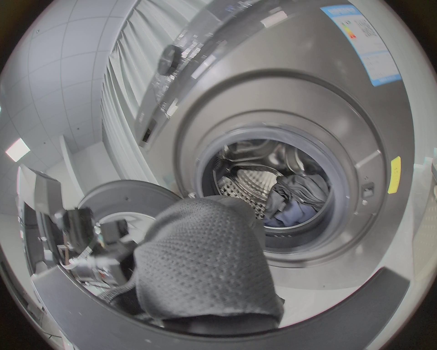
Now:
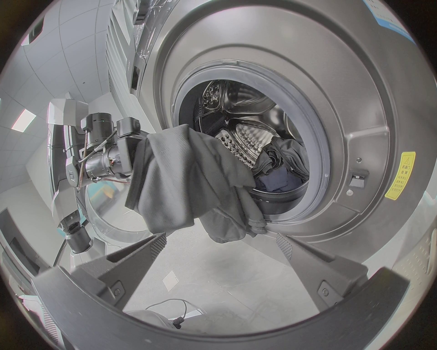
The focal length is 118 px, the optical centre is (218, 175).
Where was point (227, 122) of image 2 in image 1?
[228, 170]
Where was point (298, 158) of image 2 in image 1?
[306, 190]
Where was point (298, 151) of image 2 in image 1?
[303, 184]
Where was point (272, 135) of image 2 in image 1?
[275, 174]
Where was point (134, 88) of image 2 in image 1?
[145, 141]
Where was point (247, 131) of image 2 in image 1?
[249, 176]
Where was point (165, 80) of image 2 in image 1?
[191, 135]
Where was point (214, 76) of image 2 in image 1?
[256, 135]
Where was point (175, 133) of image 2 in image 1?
moved
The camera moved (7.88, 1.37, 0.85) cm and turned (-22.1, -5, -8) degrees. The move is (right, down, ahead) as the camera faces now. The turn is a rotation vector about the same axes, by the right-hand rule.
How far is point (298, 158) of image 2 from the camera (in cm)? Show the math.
In image 1: (306, 190)
Lens distortion: too large to triangulate
Estimated depth ≈ 28.0 cm
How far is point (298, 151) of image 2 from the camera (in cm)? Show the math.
In image 1: (303, 184)
Lens distortion: too large to triangulate
Estimated depth ≈ 28.8 cm
